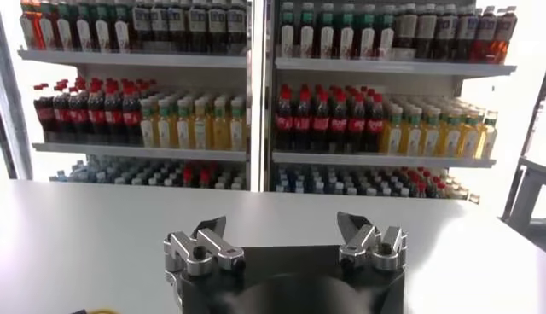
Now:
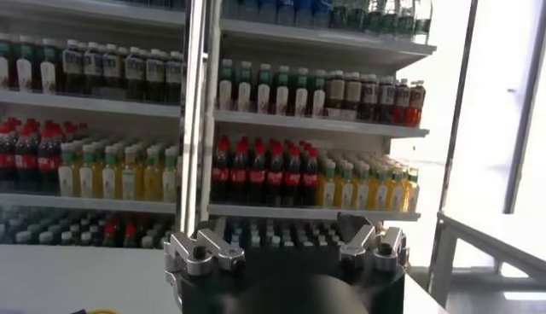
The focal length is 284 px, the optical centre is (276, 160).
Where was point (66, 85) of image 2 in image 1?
[138, 43]
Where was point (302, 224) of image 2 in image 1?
[363, 172]
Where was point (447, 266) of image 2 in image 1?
[526, 216]
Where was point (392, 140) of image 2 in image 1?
[465, 80]
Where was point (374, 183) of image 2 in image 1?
[445, 128]
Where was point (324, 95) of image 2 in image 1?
[393, 33]
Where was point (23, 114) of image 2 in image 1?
[104, 74]
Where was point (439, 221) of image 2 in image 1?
[520, 167]
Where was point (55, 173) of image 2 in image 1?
[138, 127]
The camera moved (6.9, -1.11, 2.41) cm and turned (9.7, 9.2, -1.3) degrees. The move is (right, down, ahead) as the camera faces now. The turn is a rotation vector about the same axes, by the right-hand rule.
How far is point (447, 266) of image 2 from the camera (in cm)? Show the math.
Same point in image 1: (526, 216)
Lens distortion: small
Without the rotation = (526, 216) rotated by (-9.7, -9.2, 1.3) degrees = (462, 263)
Disparity in x = 462 - 447 = 15 px
Pixels from centre = 462 - 276 = 186 px
Depth = (focal length * move right - pixels from centre * move ahead) / disparity = (284 * 6.9 - 186 * 2.41) / 15 = (1959.6 - 448.26) / 15 = 1511.34 / 15 = 100.8 cm
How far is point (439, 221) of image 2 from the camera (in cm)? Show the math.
Same point in image 1: (520, 167)
Lens distortion: small
Without the rotation = (520, 167) rotated by (-9.7, -9.2, 1.3) degrees = (453, 217)
Disparity in x = 453 - 439 = 14 px
Pixels from centre = 453 - 276 = 177 px
Depth = (focal length * move right - pixels from centre * move ahead) / disparity = (284 * 6.9 - 177 * 2.41) / 14 = (1959.6 - 426.57) / 14 = 1533.03 / 14 = 109.5 cm
